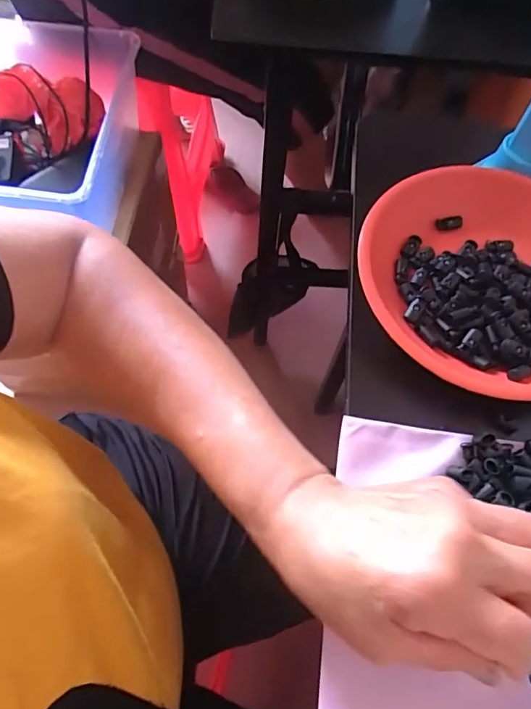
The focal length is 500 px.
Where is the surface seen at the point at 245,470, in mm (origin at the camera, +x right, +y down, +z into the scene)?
(-10, 60, 254)

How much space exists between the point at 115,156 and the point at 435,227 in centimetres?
61.3

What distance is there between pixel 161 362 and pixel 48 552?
0.113 m

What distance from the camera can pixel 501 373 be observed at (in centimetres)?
33.4

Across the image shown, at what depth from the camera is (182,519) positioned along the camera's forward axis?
17.04 inches

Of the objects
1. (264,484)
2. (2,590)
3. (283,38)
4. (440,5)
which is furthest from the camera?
(440,5)

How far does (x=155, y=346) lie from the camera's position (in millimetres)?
288

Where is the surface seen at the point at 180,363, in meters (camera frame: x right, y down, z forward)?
(-0.048, 0.006, 0.285)

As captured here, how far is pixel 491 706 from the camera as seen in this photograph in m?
0.250

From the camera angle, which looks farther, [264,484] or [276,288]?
[276,288]

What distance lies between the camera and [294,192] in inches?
28.99

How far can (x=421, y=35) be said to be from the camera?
597 millimetres

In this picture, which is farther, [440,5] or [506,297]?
[440,5]

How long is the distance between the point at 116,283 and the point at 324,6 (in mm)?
410

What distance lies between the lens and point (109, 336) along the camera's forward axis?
0.289 metres

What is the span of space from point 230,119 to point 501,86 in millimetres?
802

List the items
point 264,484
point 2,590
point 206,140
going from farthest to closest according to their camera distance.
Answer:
point 206,140 > point 264,484 > point 2,590

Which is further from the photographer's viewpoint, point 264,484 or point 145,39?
point 145,39

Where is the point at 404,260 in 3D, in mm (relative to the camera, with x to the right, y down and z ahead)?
(107, -71, 377)

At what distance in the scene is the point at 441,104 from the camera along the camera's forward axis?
0.697 metres

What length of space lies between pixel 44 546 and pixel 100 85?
726 millimetres

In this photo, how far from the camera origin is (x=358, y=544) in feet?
0.706

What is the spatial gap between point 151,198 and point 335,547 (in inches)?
30.87
